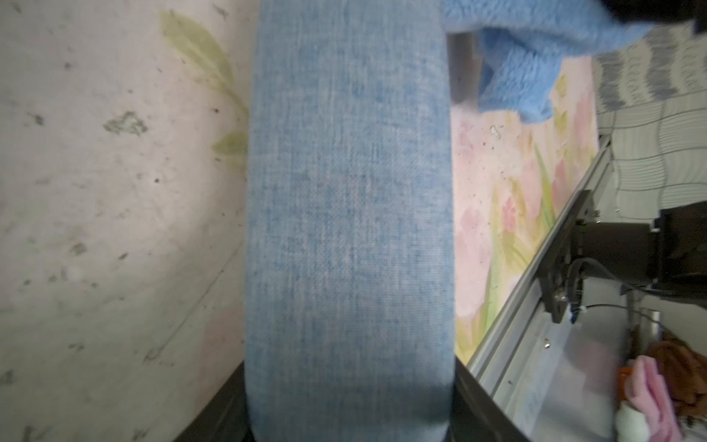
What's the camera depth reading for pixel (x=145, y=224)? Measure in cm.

7.7 cm

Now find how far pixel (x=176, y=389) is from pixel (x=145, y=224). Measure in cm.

5.1 cm

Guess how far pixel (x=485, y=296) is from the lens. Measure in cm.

19.3 cm

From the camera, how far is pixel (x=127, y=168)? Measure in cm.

7.4 cm

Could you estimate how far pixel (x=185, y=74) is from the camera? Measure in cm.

8.2 cm

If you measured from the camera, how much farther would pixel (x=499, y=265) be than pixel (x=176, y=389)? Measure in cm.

12.4 cm

